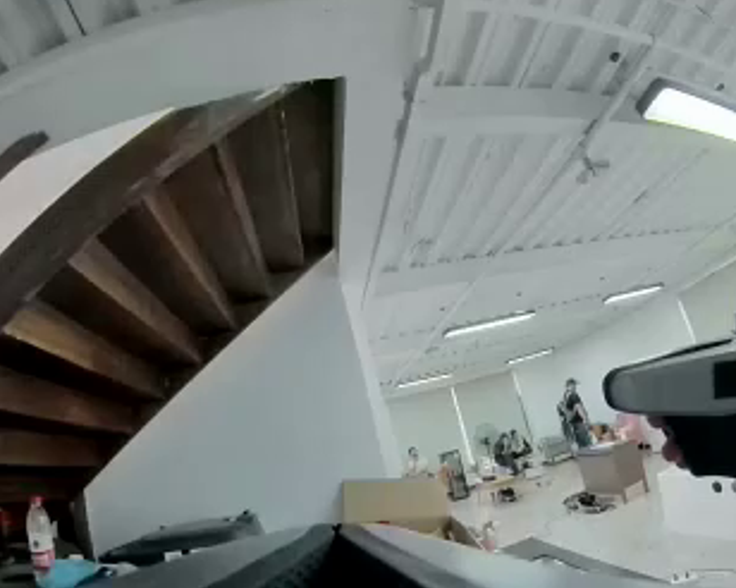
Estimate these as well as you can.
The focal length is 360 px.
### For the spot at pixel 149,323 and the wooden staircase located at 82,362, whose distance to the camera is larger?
spot at pixel 149,323

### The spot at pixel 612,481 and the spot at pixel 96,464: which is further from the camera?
spot at pixel 612,481

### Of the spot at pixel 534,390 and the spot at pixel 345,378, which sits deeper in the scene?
spot at pixel 534,390

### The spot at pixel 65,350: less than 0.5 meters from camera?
No

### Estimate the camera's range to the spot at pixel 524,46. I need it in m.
1.36

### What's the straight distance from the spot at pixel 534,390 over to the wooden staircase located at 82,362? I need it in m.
5.96

